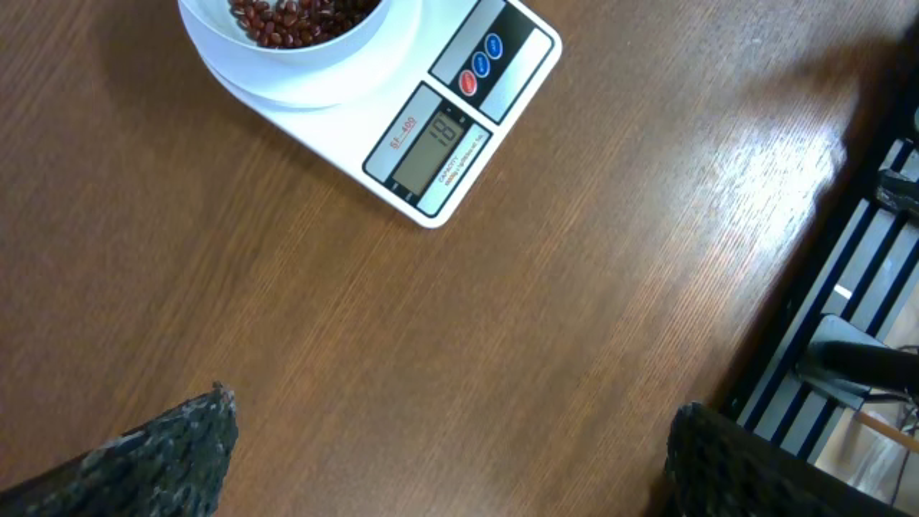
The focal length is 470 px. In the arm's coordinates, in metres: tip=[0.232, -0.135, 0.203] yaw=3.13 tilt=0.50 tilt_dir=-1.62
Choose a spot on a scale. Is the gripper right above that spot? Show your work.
Scale: at (407, 112)
Spot straight below the gripper: (453, 323)
Offset right in the image ≈ -0.030 m
Offset up in the image ≈ 0.132 m
Image right, in the arm's axes = (cos(yaw), sin(yaw)) = (cos(3.13), sin(3.13)) = (-1.000, 0.012)
Image up, in the arm's axes = (-sin(yaw), cos(yaw)) = (-0.012, -1.000)
Move = offset right × image right + offset up × image up = -0.030 × (-1.000, 0.012) + 0.132 × (-0.012, -1.000) = (0.028, -0.132) m
New position = tip + move = (0.232, -0.135) + (0.028, -0.132) = (0.260, -0.267) m
Distance to move = √(0.028² + (-0.132)²) = 0.135 m
Lined up (within 0.02 m)? 0.135 ≥ 0.02, so no
